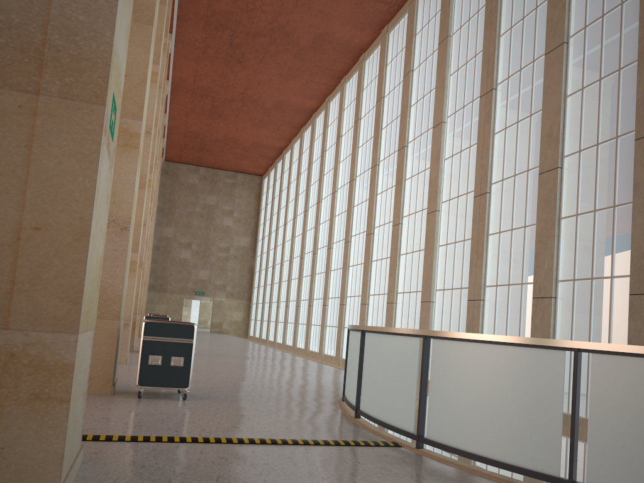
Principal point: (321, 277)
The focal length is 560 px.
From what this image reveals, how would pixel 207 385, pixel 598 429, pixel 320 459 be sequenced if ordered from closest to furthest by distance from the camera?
pixel 598 429 < pixel 320 459 < pixel 207 385

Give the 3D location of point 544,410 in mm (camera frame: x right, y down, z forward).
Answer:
(2625, 1559, 6554)

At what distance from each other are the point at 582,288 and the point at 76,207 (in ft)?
40.8

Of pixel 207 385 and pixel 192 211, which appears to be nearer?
pixel 207 385

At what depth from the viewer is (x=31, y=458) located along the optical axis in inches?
185

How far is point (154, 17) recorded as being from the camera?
11751 mm

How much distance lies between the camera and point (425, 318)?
69.7 feet

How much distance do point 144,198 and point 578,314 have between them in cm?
1331

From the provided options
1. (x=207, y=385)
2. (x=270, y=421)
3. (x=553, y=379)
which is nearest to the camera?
(x=553, y=379)

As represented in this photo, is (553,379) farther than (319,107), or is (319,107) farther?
(319,107)

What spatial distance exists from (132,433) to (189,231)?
52110 millimetres

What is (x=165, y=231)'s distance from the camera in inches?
2261

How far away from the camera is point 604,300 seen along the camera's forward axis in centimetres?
1311

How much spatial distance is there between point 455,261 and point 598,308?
22.9ft

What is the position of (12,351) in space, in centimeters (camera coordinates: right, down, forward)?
(-262, 62, 472)

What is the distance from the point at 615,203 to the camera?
42.9ft

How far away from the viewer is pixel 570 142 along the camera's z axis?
14808 mm

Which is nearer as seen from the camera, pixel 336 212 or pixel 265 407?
pixel 265 407

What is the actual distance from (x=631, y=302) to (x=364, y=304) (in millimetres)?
16034

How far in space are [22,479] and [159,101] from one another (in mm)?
22499

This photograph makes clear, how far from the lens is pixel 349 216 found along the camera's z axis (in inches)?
1222

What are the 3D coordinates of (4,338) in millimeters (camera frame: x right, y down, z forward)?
(-2681, 513, 4703)

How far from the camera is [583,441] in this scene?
13145mm
